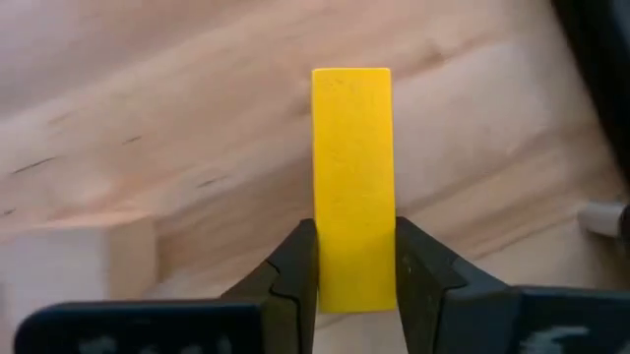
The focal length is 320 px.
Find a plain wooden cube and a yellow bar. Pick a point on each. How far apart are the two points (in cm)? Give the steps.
Plain wooden cube: at (82, 257), depth: about 9.4 cm
Yellow bar: at (352, 150), depth: about 9.6 cm
Gap in the image plane: about 8.7 cm
Depth gap = 9.6 - 9.4 = 0.2 cm
Distance = sqrt(gap in the image plane^2 + depth gap^2) = sqrt(8.7^2 + 0.2^2) = 8.7 cm
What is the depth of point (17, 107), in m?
0.129
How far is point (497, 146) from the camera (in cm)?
12.3
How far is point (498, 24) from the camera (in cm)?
12.2
